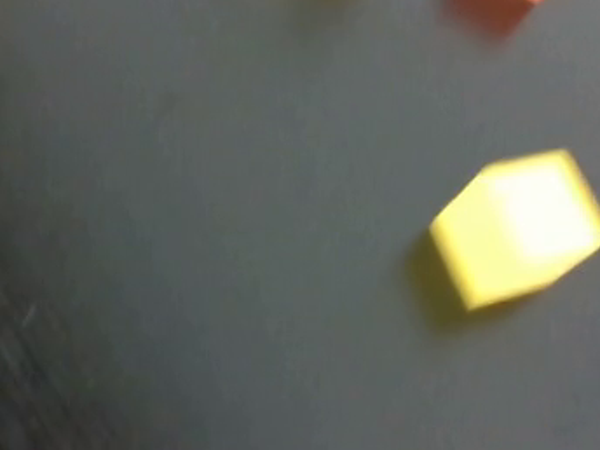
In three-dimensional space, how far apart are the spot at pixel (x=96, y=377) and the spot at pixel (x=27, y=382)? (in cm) 2.1cm.
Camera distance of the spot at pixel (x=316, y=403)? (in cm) 34.3cm.
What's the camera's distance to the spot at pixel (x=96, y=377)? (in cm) 32.1cm.
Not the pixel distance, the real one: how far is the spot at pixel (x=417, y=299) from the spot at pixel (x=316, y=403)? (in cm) 5.8cm.
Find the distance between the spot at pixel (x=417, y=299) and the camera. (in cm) 37.5cm.
